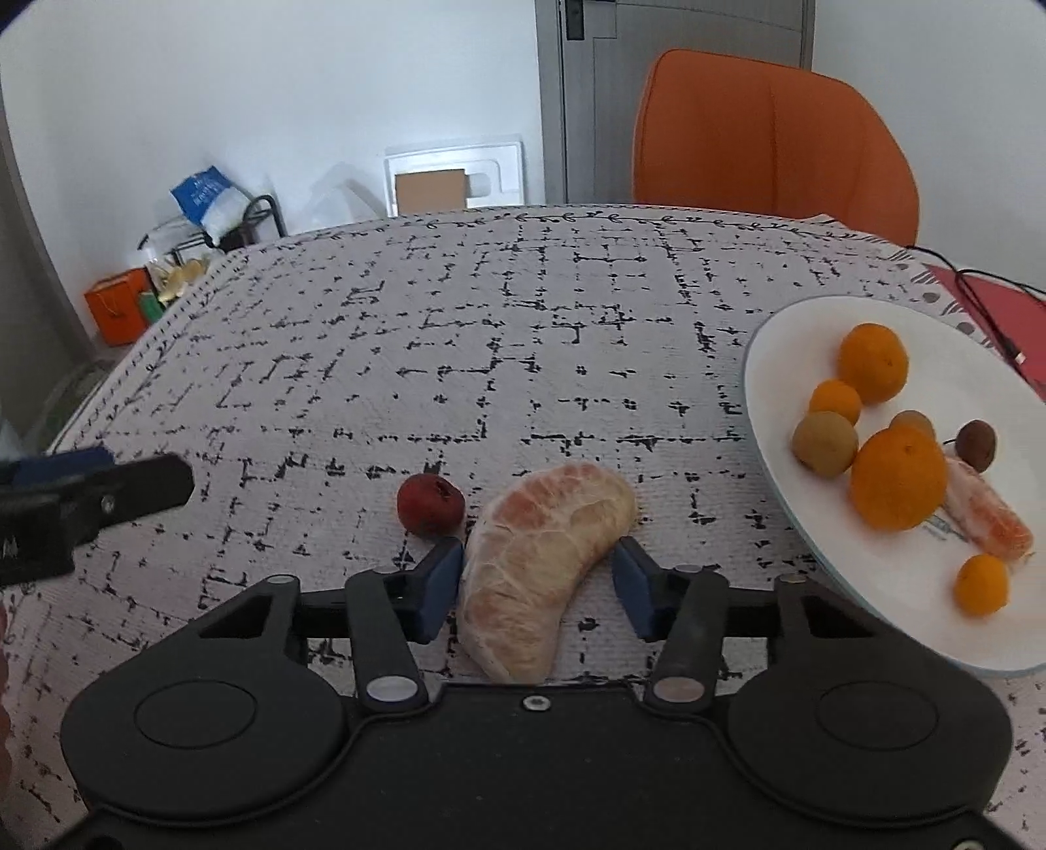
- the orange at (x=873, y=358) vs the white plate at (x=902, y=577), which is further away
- The orange is the more distant one.
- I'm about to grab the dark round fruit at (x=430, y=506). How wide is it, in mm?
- Maybe 25 mm.
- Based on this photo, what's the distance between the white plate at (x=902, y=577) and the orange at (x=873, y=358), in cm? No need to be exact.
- I get 10 cm.
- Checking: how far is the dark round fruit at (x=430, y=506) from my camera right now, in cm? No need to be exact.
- About 17 cm.
